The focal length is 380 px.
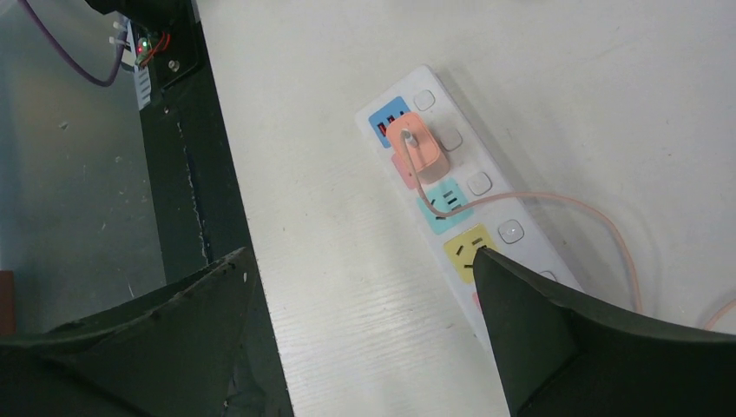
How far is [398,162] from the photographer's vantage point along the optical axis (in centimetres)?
30.1

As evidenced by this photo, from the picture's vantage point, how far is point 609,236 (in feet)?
0.871

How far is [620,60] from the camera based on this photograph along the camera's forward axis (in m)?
0.277

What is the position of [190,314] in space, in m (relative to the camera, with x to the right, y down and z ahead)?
(-0.045, 0.028, 0.096)

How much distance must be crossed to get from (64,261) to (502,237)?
0.563 m

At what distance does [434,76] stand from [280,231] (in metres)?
0.203

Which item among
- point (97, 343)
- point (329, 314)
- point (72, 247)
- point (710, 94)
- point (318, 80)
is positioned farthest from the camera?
point (72, 247)

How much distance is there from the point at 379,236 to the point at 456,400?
14.4cm

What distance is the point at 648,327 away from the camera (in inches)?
2.78

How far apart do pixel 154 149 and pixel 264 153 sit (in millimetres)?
169

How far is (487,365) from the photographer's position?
284 mm

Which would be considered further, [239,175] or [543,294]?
[239,175]

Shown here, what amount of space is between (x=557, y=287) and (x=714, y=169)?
238 mm

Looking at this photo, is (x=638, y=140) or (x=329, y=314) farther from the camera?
(x=329, y=314)

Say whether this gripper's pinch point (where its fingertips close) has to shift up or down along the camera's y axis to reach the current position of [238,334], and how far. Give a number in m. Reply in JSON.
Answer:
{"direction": "down", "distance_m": 0.027}

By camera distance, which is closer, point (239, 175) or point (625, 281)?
point (625, 281)

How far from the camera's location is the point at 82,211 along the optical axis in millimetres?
503

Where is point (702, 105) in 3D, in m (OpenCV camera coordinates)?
(0.230, -0.068, 0.255)

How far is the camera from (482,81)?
1.032 ft

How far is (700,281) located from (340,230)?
0.267 meters

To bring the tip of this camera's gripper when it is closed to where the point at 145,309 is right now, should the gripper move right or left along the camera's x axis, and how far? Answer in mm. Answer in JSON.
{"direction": "left", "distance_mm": 49}

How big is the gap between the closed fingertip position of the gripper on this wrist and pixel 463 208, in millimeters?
128

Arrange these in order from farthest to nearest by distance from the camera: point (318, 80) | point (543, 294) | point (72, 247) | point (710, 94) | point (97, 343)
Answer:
1. point (72, 247)
2. point (318, 80)
3. point (710, 94)
4. point (543, 294)
5. point (97, 343)

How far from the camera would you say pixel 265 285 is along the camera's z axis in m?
0.371

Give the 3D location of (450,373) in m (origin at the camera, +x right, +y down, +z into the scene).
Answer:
(0.066, 0.132, 0.293)

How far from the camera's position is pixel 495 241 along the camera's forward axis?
0.266 metres

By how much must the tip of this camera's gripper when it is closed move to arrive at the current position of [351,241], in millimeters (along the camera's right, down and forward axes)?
(-13, 14, 192)
